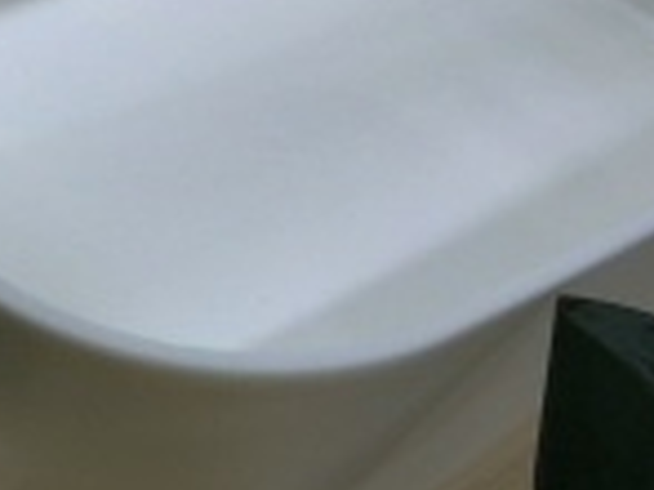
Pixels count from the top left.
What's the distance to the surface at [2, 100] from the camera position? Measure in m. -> 0.234 metres
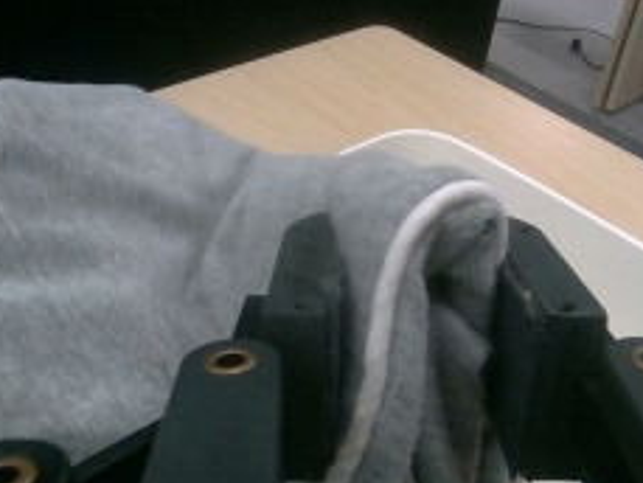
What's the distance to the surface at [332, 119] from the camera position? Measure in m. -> 0.552 metres
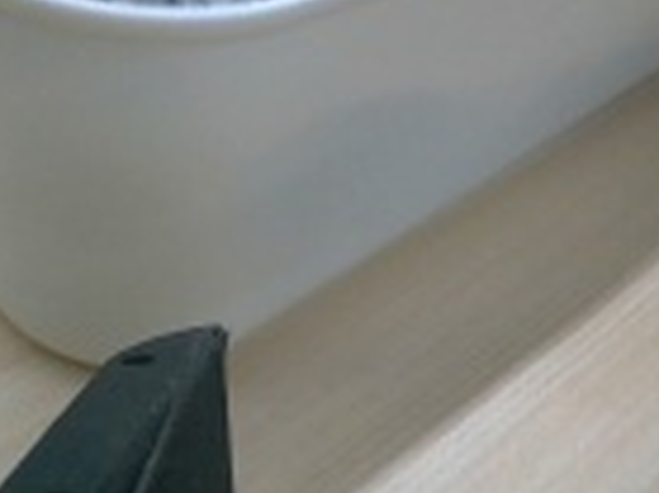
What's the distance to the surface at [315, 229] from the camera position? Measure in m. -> 0.199 metres
